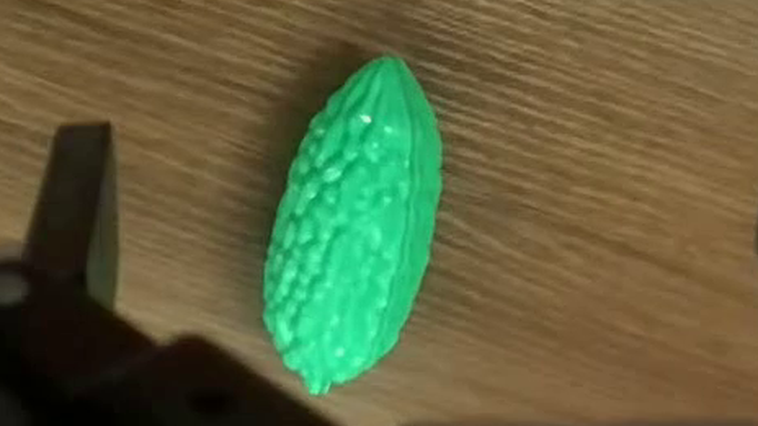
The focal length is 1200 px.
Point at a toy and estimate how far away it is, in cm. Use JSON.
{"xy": [355, 227], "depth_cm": 32.6}
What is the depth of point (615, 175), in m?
0.36
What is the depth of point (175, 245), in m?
0.36
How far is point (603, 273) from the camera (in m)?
0.37
